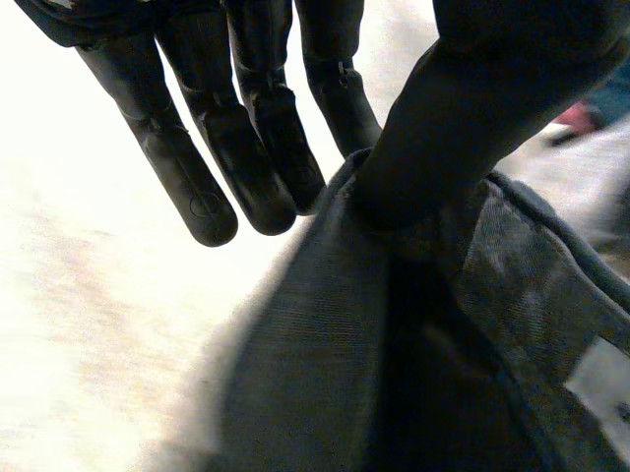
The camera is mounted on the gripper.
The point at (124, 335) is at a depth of 53.6 centimeters.
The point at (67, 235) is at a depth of 53.4 centimeters.
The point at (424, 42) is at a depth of 120.2 centimeters.
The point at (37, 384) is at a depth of 47.0 centimeters.
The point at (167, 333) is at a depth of 56.7 centimeters.
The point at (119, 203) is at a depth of 58.4 centimeters.
